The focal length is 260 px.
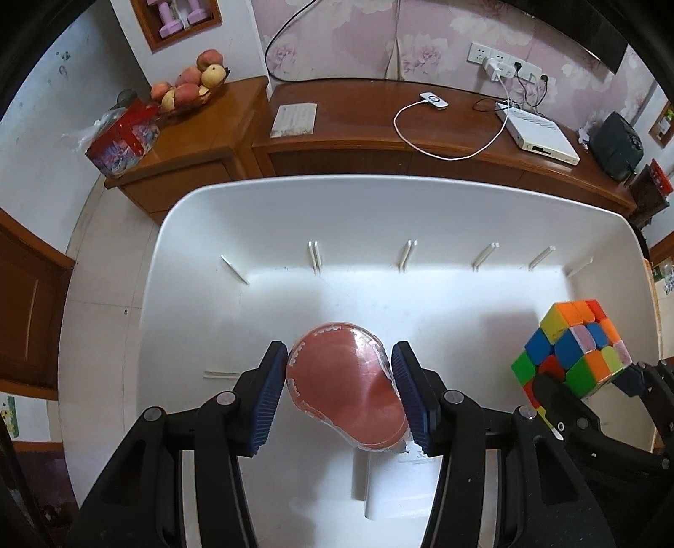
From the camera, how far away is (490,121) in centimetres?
66.2

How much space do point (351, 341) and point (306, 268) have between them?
84 mm

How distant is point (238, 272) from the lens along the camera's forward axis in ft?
0.55

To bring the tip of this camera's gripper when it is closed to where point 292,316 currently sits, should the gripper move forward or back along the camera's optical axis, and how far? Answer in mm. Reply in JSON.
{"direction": "forward", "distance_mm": 42}

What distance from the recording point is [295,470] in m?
0.14

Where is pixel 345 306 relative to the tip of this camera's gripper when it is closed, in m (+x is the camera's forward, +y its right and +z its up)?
(0.043, 0.006, 0.018)

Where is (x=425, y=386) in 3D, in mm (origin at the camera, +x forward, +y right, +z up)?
(79, 30, -35)

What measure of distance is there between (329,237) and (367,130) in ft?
2.09

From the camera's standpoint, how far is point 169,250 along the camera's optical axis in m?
0.10

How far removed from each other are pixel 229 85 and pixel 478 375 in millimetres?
970

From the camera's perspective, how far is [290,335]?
16.9 cm

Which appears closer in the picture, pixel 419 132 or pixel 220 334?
pixel 220 334

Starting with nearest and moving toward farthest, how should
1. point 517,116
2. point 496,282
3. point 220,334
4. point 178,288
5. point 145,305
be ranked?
1. point 145,305
2. point 178,288
3. point 220,334
4. point 496,282
5. point 517,116

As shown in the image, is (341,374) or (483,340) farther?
(483,340)

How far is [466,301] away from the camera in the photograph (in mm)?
171

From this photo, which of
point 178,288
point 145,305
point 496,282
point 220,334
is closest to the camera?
point 145,305

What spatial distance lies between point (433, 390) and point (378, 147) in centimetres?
69.5

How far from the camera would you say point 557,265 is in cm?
17.2

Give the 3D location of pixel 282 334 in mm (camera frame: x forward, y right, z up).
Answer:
(169, -37, -36)

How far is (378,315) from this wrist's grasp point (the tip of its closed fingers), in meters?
0.05

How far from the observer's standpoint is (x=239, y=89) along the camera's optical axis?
23.72 inches

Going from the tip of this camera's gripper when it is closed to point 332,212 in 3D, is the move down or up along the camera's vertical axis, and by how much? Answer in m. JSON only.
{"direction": "up", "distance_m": 0.069}

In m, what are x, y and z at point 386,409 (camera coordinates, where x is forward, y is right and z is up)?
(0.105, 0.022, -0.057)

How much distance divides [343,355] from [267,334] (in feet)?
0.26

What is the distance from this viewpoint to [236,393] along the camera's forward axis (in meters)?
0.08

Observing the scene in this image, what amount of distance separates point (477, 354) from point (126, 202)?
174.5 cm

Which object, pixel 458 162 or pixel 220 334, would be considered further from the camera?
pixel 458 162
